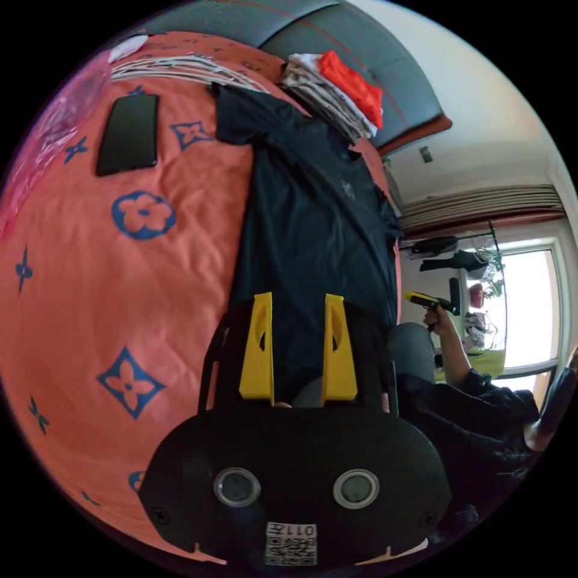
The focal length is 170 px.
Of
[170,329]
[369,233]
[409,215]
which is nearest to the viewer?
[170,329]

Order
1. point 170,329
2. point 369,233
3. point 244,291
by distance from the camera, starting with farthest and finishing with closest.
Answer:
point 369,233
point 244,291
point 170,329

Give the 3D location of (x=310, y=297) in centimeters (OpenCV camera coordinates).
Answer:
(4.1, 0.6, 37.5)

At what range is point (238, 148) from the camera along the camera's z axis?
295 mm

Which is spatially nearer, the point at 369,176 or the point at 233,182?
the point at 233,182

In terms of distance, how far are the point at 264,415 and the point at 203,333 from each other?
206mm

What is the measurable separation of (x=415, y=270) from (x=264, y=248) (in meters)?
2.315

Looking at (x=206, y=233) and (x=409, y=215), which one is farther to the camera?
(x=409, y=215)

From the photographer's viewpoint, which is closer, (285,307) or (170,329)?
(170,329)

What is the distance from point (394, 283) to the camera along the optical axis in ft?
2.596

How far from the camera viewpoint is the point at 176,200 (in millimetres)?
219

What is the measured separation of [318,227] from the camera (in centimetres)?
42.0

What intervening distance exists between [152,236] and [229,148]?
270mm

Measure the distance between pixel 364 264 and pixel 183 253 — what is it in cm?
57.1

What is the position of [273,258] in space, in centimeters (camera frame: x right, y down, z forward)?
(-3.6, -7.0, 31.8)

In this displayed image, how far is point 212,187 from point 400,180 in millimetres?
2824

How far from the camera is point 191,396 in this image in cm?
18.6

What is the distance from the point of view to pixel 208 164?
25.5 centimetres

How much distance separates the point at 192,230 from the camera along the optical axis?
23.1 centimetres

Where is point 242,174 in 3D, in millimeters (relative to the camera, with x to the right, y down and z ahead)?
(-105, -258, 302)

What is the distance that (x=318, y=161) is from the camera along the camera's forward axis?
1.584ft

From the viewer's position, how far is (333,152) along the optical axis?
59.0 centimetres

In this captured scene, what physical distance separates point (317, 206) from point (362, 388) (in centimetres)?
46.7
